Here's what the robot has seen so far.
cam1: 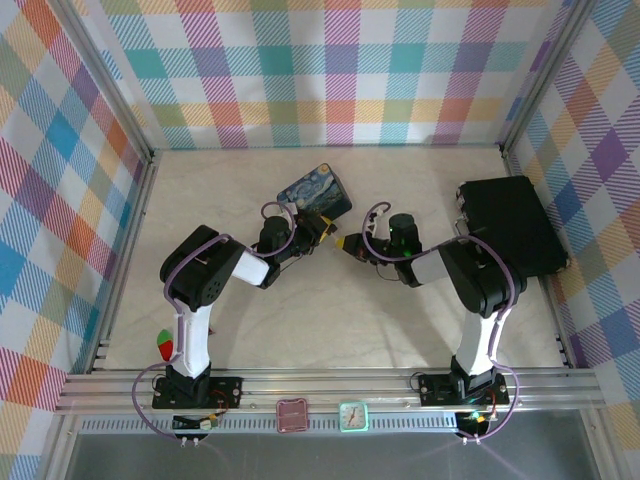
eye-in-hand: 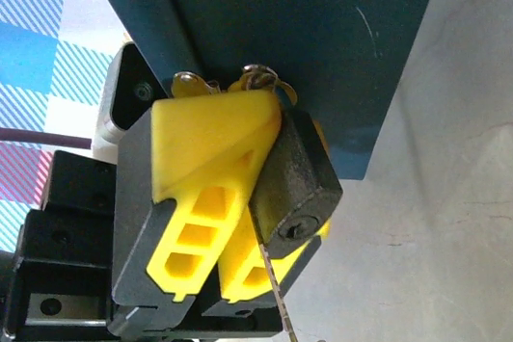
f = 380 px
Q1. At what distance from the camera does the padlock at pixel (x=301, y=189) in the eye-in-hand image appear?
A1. approx. 3.5 inches

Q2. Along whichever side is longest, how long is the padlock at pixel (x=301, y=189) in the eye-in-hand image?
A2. approx. 1.4 inches

